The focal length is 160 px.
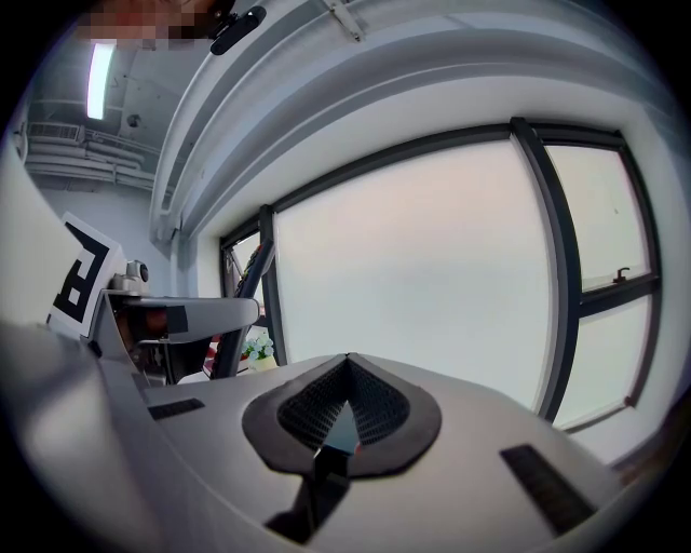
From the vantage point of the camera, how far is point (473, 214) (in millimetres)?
591

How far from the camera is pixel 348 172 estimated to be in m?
0.832

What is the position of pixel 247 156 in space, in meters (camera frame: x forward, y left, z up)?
(0.846, 0.671, 0.795)

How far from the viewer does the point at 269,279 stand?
43.14 inches

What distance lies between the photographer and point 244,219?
1304 mm

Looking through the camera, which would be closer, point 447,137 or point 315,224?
point 447,137

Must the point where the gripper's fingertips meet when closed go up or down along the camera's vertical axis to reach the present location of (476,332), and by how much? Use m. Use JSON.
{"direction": "down", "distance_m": 0.197}

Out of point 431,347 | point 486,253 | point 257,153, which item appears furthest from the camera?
point 257,153

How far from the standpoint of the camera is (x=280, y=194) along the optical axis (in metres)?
1.041

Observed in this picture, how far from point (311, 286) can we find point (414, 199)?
30.16 inches

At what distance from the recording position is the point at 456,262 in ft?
2.082

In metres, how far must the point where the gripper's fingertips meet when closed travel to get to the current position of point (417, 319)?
0.710

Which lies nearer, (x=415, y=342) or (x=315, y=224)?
(x=415, y=342)

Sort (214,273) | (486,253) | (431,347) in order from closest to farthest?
(486,253) < (431,347) < (214,273)

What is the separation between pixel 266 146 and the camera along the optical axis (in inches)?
30.14

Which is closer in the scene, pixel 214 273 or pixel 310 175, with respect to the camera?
pixel 310 175

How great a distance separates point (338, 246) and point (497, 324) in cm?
87.7

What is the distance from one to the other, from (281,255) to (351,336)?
30.10 inches

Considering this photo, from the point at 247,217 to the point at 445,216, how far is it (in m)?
1.484

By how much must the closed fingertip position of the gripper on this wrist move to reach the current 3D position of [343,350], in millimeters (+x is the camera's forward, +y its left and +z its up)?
(795, 19, -387)

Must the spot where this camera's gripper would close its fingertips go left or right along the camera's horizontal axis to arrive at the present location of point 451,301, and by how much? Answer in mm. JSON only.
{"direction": "right", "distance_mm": 461}

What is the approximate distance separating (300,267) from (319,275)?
0.551 feet

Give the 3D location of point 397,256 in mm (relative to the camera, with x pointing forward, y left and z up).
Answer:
(762, -238, 89)

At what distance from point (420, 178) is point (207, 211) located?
179.9 cm

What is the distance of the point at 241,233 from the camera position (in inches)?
52.70

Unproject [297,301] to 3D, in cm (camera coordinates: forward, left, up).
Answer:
(107.6, 34.6, -18.3)

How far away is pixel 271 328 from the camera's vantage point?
3.499 ft
